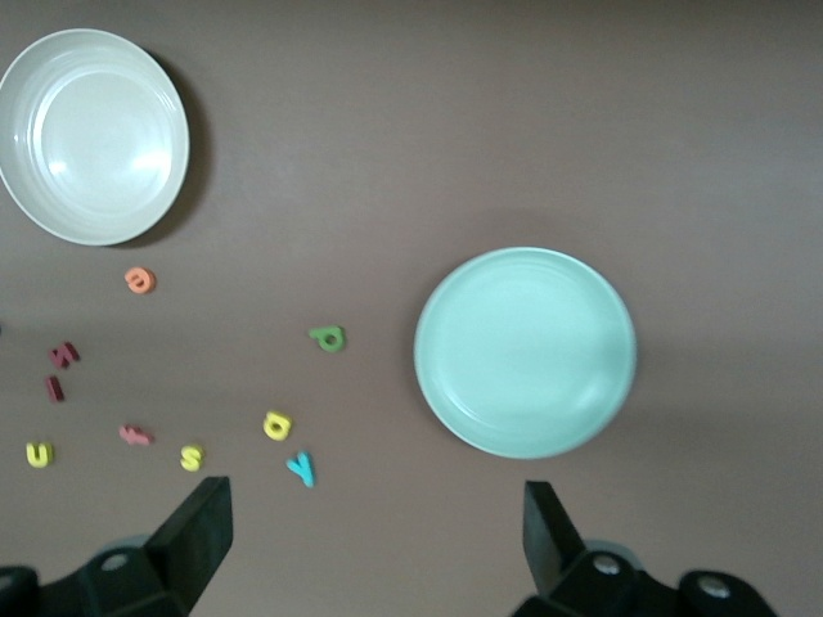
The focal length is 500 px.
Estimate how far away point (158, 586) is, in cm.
10.3
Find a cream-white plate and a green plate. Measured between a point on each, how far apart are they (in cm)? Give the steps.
Cream-white plate: pixel (93, 134), depth: about 49.4 cm
Green plate: pixel (524, 352), depth: about 48.2 cm
Difference across the image: about 48.0 cm
Depth difference = 49.4 - 48.2 = 1.2 cm
Total distance = sqrt(difference across the image^2 + depth difference^2) = sqrt(48.0^2 + 1.2^2) = 48.0 cm
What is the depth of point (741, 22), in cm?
43.2
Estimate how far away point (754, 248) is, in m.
0.454
